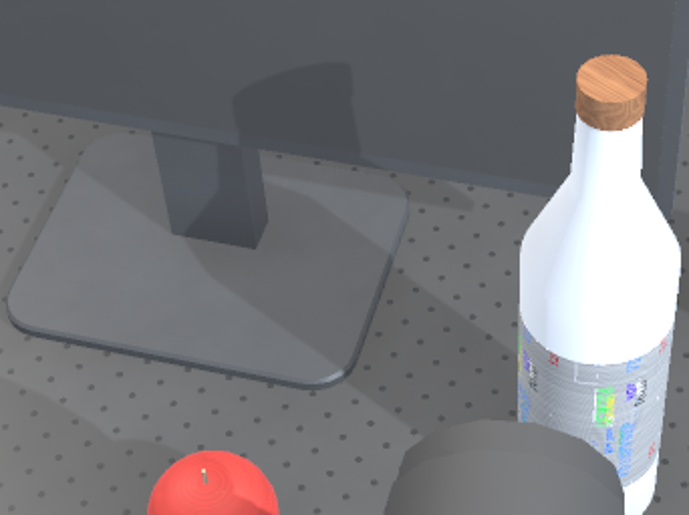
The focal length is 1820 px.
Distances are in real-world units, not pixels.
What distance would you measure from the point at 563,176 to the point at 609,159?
182 millimetres

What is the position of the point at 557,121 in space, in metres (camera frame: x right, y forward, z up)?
(0.111, 0.945, 0.071)

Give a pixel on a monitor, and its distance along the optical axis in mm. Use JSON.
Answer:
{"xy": [234, 7], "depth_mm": 950}

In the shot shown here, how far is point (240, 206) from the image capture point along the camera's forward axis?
1.087 metres

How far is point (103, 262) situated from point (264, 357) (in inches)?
5.05

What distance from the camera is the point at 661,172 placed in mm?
951

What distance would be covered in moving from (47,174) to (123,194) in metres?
0.063

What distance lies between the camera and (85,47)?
100.6 centimetres

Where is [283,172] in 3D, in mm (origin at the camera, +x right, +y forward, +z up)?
(-39, 1156, 54)

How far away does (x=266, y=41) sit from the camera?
3.156ft

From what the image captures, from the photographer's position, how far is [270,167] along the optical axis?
3.804 feet

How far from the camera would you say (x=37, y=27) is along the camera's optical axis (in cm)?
100.5

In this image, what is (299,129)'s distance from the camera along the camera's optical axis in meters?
1.007

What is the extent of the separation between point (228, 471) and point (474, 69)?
0.244m

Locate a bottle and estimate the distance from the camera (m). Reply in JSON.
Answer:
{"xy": [601, 288], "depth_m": 0.831}

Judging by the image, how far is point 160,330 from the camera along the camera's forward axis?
1076mm
